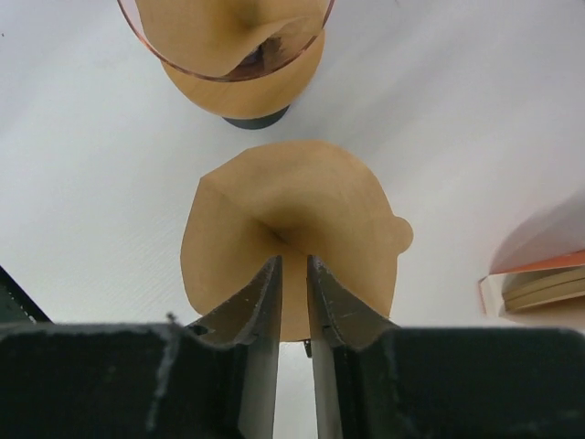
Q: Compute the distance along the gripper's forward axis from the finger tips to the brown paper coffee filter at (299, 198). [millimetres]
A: 56 mm or so.
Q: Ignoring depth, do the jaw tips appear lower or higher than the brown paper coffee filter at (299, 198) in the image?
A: The jaw tips are lower in the image.
